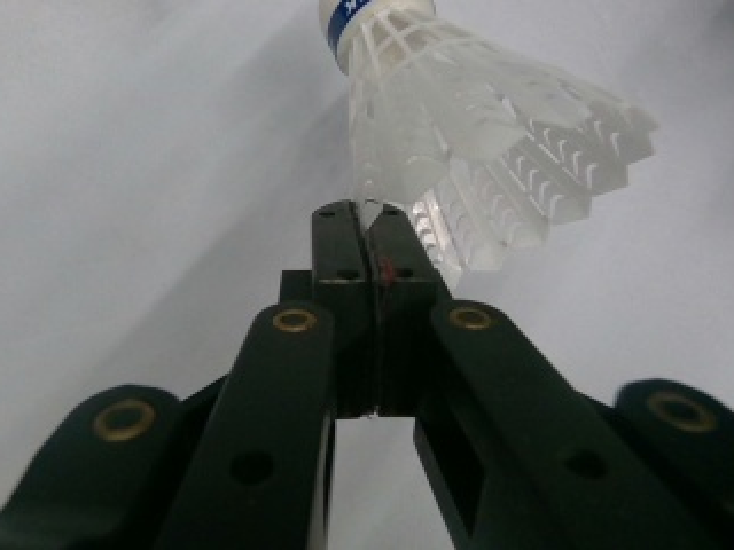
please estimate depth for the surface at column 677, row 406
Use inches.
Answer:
~2.6 in
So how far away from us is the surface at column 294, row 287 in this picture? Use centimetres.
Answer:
~9.8 cm
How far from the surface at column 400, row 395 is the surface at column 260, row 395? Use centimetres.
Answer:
~3.5 cm
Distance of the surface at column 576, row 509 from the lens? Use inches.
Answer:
~1.9 in
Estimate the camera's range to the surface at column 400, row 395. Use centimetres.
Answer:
~9.1 cm
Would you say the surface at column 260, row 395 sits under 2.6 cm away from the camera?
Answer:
No
